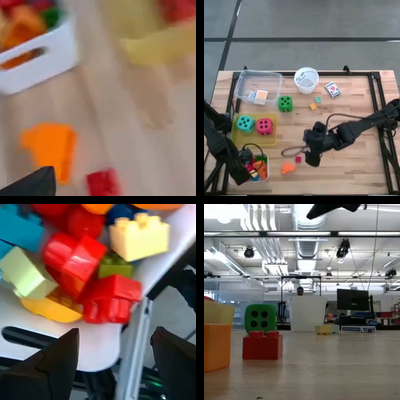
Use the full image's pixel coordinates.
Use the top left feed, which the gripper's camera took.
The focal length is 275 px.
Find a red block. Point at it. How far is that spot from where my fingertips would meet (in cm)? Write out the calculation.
Where the fingertips would meet: at (152, 181), depth ≈ 10.9 cm
Red block: at (103, 186), depth ≈ 29.0 cm
Ahead = object depth − fingertip depth = 29.0 − 10.9 = 18.1 cm
Right of the fingertips ≈ -3.4 cm
Down from the fingertips ≈ 3.6 cm
Straight-line distance = √(ahead² + right² + down²) = √(18.1² + (-3.4)² + 3.6²) = 18.8 cm
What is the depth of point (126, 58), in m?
0.36
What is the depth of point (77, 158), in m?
0.32
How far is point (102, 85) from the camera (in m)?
0.35
